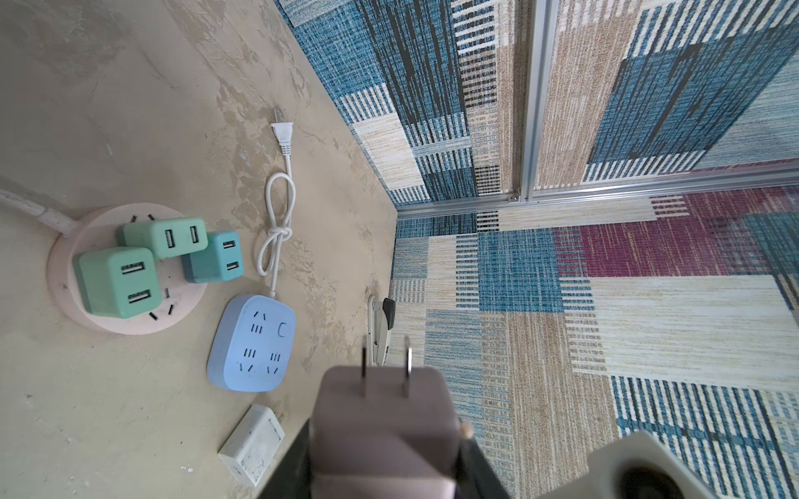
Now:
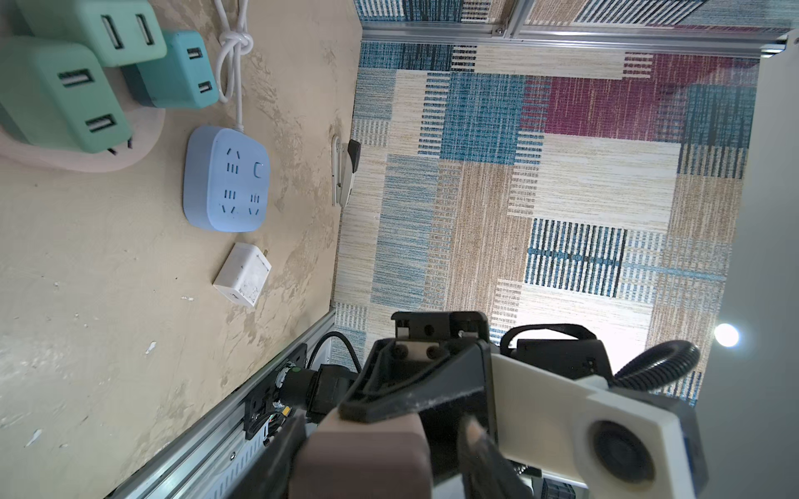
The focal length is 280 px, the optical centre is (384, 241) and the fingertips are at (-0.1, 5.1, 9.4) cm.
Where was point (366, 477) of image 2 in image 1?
out of view
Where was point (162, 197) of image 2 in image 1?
[190, 356]
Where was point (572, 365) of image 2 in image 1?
out of view
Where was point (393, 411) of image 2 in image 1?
out of view
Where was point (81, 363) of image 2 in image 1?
out of view
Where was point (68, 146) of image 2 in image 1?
[113, 314]
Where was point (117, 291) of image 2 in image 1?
[118, 452]
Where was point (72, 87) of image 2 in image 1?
[128, 274]
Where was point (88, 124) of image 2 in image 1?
[129, 297]
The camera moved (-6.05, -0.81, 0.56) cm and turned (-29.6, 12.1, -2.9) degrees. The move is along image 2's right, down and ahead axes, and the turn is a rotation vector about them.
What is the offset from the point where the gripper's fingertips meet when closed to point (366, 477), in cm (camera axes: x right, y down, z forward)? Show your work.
Same point in image 1: out of view, so can't triangulate
Depth: about 7.8 cm
Right of the camera: about -0.5 cm
Down from the camera: about 6.2 cm
Offset = (right, down, depth) - fingertips = (-0.5, 6.2, 7.8) - (-0.1, 5.1, 9.4) = (-0.4, 1.1, -1.6) cm
Between the fingers? yes
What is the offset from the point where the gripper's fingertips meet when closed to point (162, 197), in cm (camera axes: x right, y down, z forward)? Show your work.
Same point in image 1: (190, 356)
Lens distortion: small
Corrected for the turn = (190, 356) rotated by (29.6, -12.1, 2.9) degrees = (102, 199)
Shift in x = 102 - 162 = -60 px
Pixels from centre = 102 - 384 = -282 px
Depth = (focal length * move right - pixels from centre * move ahead) / shift = (280 * (-6.05) - (-282) * 0.56) / (-60) = (-1694 - (-157.92)) / (-60) = -1536.08 / (-60) = 25.6 cm
Right of the camera: about -20.2 cm
Down from the camera: about -3.7 cm
Offset = (right, down, depth) - fingertips = (-20.2, -3.7, 25.6) - (-0.1, 5.1, 9.4) = (-20.1, -8.8, 16.2) cm
Between the fingers? no
